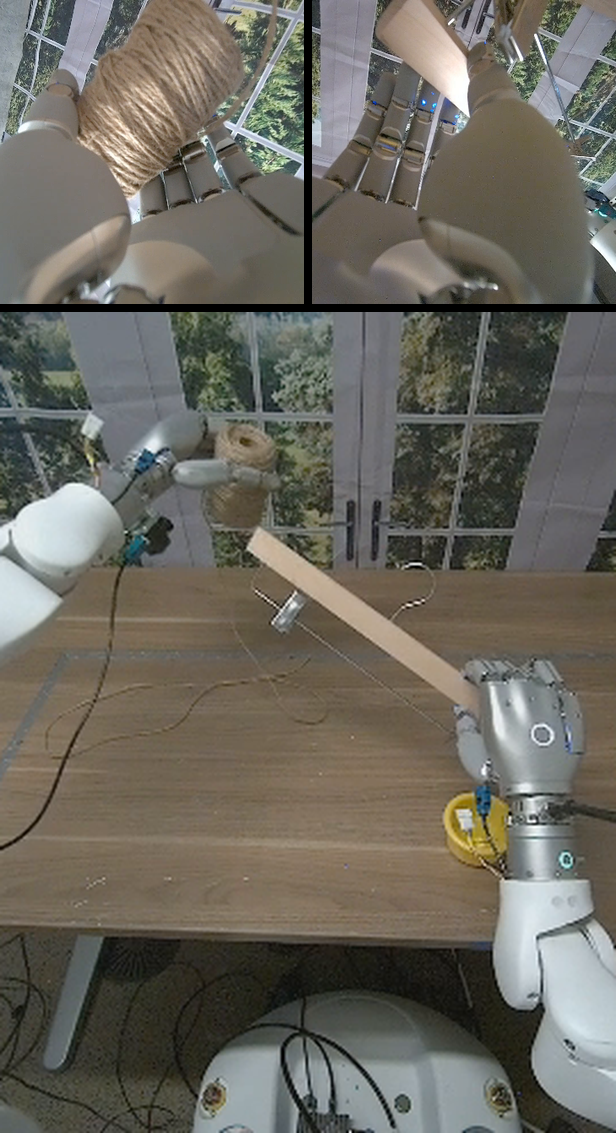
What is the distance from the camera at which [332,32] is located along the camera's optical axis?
50.9 cm

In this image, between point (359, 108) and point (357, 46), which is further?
point (359, 108)

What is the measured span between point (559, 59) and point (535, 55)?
0.09 m

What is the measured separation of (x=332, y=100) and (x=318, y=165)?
31.9cm

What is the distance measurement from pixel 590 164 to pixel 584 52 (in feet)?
1.50

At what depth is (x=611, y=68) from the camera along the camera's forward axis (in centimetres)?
76.7

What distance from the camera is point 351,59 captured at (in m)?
0.55

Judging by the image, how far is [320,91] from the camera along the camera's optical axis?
57.8 cm

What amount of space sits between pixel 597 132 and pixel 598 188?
296mm

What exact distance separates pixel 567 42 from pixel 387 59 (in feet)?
1.89

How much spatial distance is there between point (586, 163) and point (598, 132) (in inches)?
5.46

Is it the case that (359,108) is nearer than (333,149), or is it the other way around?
(359,108)

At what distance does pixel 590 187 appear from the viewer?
3.369 feet

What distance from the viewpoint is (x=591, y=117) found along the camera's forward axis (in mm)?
847

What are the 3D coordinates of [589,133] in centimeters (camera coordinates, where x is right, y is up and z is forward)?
(48.7, 6.5, 88.3)

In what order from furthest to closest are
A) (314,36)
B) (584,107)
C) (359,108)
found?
(584,107), (359,108), (314,36)

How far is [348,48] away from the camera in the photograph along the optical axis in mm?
538

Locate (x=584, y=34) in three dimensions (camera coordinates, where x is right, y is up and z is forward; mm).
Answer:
(360, 336, 690)

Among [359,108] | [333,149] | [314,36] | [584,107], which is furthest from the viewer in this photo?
[584,107]

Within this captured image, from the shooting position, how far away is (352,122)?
65.5 centimetres

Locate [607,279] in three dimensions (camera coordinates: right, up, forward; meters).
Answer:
(1.226, -1.053, 1.931)

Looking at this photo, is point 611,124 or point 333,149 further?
point 611,124

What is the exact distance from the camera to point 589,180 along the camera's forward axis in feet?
3.29
